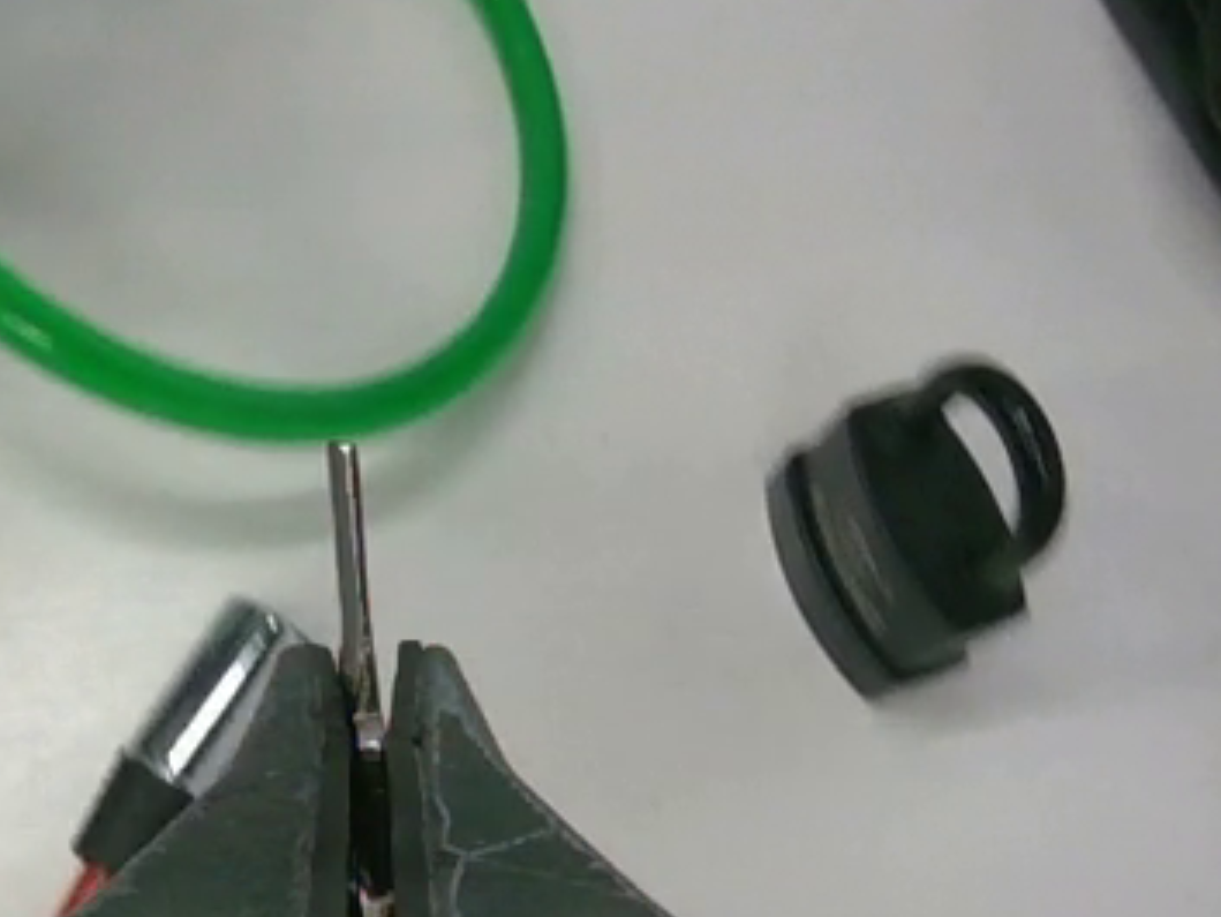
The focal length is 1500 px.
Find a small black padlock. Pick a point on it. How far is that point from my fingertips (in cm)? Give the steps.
Where the fingertips would meet: at (377, 675), depth ≈ 15.0 cm
Small black padlock: at (904, 555), depth ≈ 29.0 cm
Forward = object depth - fingertip depth = 29.0 - 15.0 = 14.0 cm
Right of the fingertips ≈ 10.1 cm
Down from the fingertips ≈ -0.7 cm
Total distance = √(forward² + right² + down²) = √(14.0² + 10.1² + (-0.7)²) = 17.3 cm
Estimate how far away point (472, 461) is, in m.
0.341
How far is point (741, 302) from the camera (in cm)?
36.0
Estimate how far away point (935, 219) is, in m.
0.372
